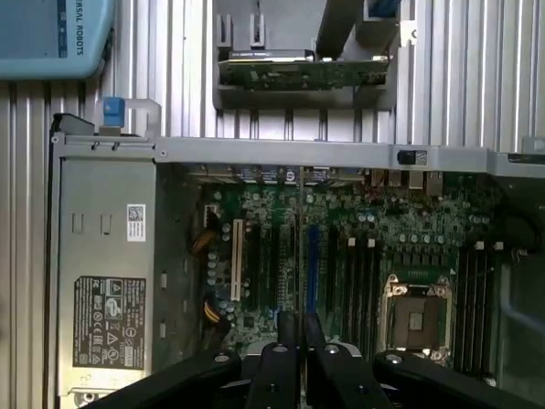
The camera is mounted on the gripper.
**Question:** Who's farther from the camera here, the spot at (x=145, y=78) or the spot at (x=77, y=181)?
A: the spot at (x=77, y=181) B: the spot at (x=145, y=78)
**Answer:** B

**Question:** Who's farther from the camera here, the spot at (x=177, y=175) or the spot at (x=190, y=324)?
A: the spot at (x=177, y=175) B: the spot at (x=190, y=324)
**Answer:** B

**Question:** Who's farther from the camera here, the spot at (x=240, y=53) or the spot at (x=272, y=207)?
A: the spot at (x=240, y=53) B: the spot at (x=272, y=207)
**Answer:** B

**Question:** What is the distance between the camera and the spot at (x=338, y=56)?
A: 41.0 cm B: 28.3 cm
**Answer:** A

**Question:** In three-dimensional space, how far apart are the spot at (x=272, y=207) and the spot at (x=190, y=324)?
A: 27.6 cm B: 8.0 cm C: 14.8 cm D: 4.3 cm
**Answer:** C

